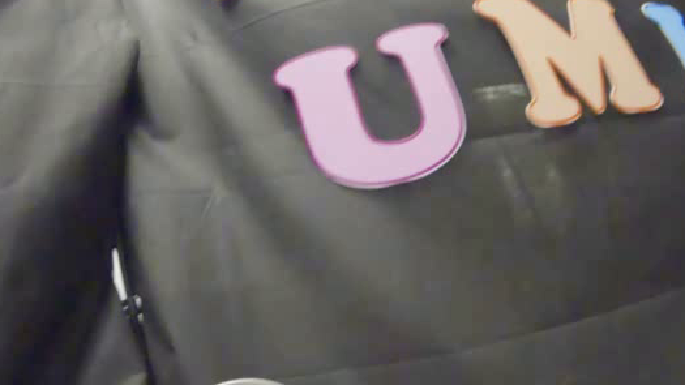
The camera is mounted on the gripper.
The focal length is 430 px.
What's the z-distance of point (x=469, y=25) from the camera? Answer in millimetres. 696 millimetres from the camera.
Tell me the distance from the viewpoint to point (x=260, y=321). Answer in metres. Roughly 0.627 metres from the viewpoint.
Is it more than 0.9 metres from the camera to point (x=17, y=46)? no
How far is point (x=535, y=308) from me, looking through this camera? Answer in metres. Point (x=535, y=308) sits about 0.591 metres away.
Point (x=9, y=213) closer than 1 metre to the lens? yes
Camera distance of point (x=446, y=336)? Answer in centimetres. 59.6 centimetres, roughly.
